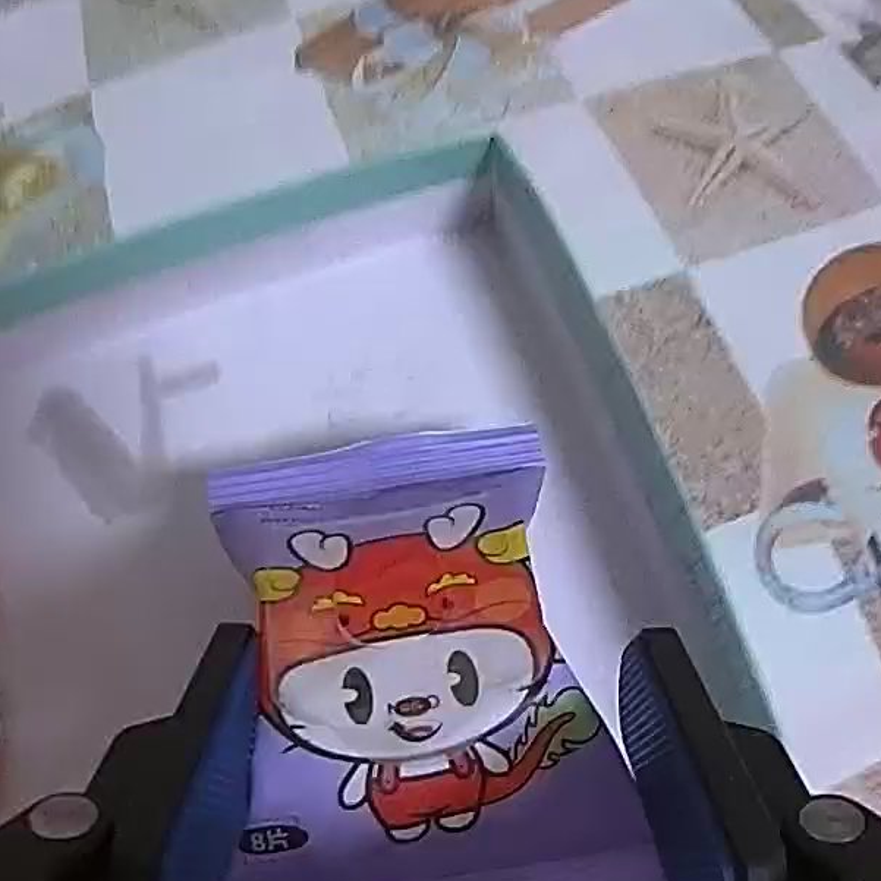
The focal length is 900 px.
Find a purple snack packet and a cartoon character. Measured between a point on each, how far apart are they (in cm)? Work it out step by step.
Purple snack packet: at (439, 782), depth ≈ 10.4 cm
Cartoon character: at (399, 648), depth ≈ 11.4 cm
Offset across the image ≈ 1.5 cm
Depth offset = 11.4 - 10.4 = 1.0 cm
Total distance = √(offset across the image² + depth offset²) = √(1.5² + 1.0²) = 1.8 cm
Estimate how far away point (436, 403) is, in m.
0.199
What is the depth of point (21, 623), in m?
0.183
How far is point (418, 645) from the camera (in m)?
0.115
